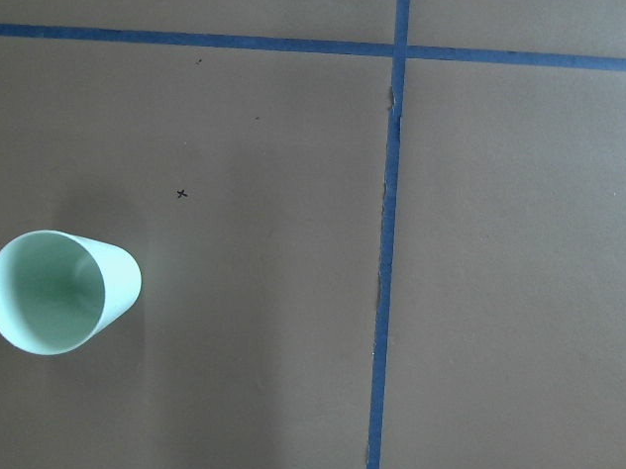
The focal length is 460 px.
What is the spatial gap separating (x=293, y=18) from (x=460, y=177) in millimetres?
183

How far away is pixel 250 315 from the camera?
0.36 metres

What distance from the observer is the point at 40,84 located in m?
0.37

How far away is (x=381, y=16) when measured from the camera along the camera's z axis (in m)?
0.36

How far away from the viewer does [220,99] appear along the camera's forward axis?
36.4 cm

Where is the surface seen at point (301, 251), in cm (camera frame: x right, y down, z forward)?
(-0.9, 1.4, 36.2)

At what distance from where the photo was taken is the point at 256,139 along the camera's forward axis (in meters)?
0.36

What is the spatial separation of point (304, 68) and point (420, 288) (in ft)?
0.65

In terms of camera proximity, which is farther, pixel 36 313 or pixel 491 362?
pixel 491 362

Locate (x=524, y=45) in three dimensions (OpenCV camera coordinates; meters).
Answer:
(0.168, -0.150, 0.362)

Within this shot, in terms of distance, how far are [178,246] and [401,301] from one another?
0.595ft

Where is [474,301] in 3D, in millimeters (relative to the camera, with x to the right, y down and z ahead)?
(128, 53, 361)

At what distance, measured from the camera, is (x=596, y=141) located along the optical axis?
0.36 m

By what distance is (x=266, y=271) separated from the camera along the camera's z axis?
362 mm

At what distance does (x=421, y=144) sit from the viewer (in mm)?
362

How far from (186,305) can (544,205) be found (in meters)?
0.29

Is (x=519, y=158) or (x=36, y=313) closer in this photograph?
(x=36, y=313)

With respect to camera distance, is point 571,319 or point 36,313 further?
point 571,319

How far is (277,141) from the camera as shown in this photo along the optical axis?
1.191 feet

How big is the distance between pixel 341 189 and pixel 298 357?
13.7 centimetres
